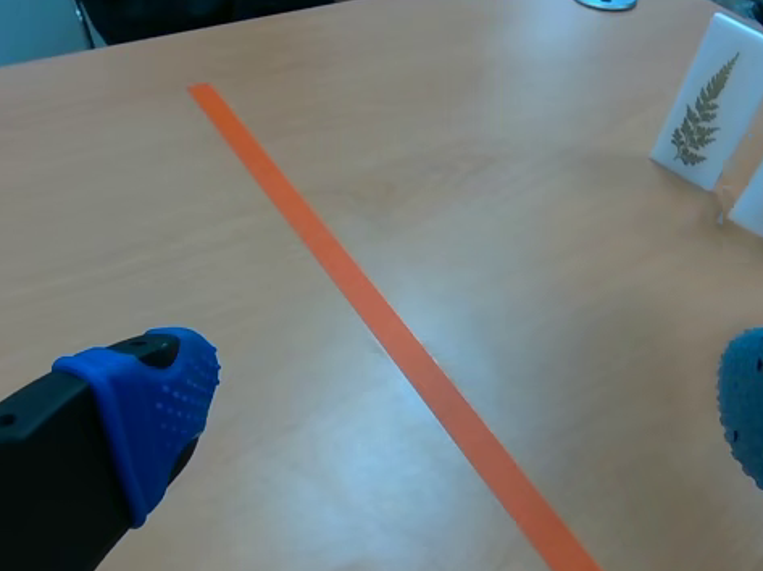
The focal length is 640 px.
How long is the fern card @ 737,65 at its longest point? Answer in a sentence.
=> At its longest, the fern card @ 737,65 measures roughly 112 mm.
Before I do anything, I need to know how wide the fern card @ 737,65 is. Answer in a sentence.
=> The real width of the fern card @ 737,65 is roughly 53 mm.
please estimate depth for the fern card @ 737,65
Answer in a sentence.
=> In this image, the depth of the fern card @ 737,65 is roughly 426 mm.
